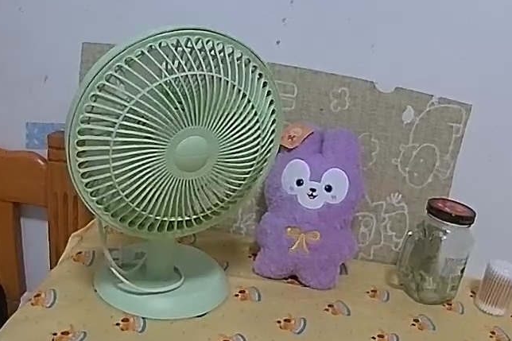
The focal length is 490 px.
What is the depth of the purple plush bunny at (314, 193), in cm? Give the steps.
Physical size ≈ 22.3 cm
Edges: (297, 282), (328, 127)
Apparent size = √((328 − 297)² + (282 − 127)²) = 158 px
Depth = focal length × physical size ÷ apparent size = 490 × 22.3 ÷ 158 = 69.2 cm
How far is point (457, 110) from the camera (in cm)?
68.4
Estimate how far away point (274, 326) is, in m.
0.577
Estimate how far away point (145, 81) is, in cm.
40.0
